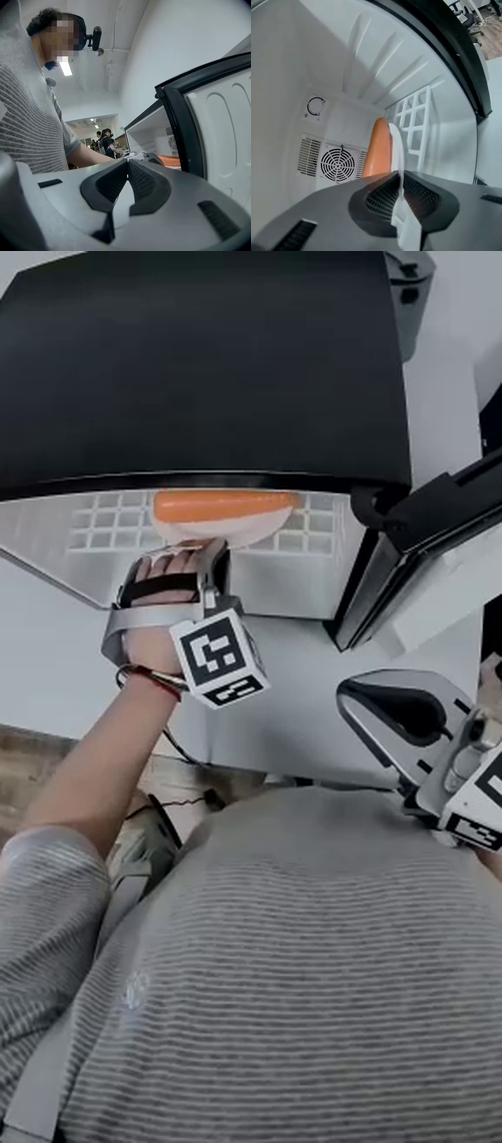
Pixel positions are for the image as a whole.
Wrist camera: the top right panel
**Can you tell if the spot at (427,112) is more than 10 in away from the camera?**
Nope

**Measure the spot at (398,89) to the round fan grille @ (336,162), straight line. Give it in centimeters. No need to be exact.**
21 cm

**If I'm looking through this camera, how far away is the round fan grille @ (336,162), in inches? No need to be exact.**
8 in

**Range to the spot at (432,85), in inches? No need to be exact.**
5 in

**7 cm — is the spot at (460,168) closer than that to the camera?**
Nope

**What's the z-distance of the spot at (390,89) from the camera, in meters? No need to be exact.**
0.16 m

